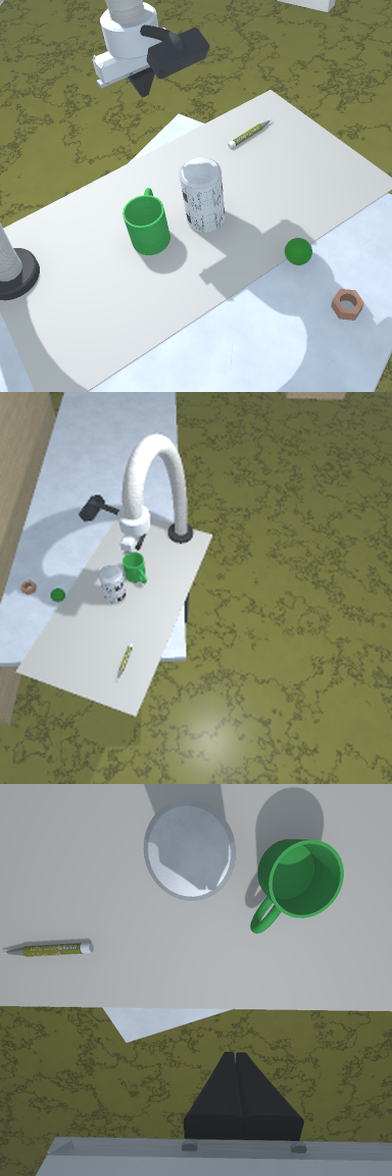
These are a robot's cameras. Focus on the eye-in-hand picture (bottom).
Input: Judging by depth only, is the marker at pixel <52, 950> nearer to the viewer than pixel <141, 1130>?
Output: yep
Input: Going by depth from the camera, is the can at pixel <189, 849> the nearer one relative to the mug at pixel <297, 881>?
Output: yep
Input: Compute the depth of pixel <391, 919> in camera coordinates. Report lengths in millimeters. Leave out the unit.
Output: 323
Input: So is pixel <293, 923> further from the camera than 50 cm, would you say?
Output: nope
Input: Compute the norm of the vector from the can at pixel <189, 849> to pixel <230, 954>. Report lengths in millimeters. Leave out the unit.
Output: 181
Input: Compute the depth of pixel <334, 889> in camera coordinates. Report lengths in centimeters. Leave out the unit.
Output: 24.6
